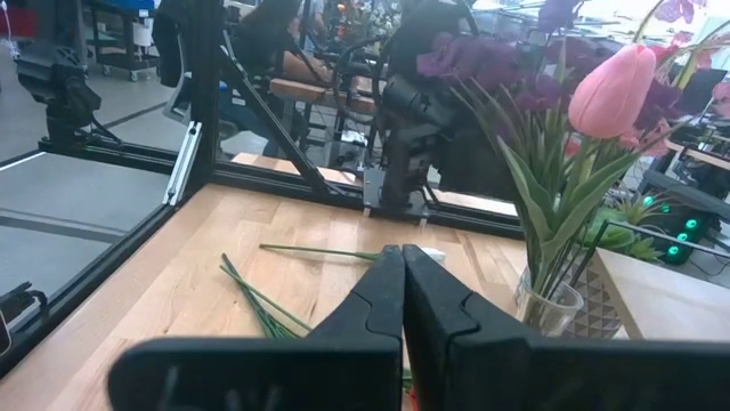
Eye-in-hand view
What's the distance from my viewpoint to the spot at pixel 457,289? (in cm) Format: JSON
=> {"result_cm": 7.6}
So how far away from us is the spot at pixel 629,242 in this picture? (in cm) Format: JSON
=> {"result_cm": 41.9}
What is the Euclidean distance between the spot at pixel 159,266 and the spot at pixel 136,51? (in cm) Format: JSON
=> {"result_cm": 428.4}
